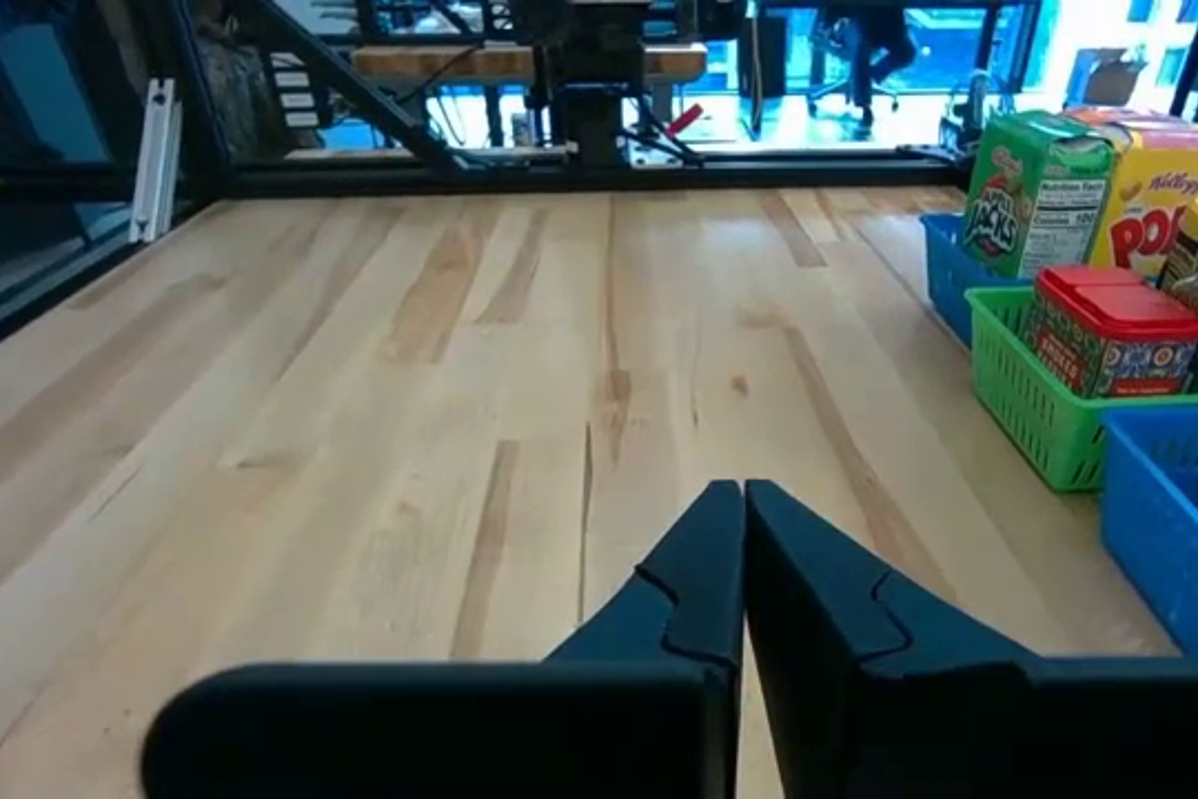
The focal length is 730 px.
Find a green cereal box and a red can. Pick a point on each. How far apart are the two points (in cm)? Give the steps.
Green cereal box: at (1041, 169), depth ≈ 37.1 cm
Red can: at (1117, 334), depth ≈ 28.8 cm
Difference in the image plane ≈ 9.3 cm
Depth difference = 37.1 - 28.8 = 8.3 cm
Distance = √(difference in the image plane² + depth difference²) = √(9.3² + 8.3²) = 12.5 cm
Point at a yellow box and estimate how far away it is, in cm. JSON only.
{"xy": [1181, 158], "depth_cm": 37.1}
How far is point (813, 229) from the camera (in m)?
0.621
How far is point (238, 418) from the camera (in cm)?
37.2
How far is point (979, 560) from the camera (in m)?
0.292
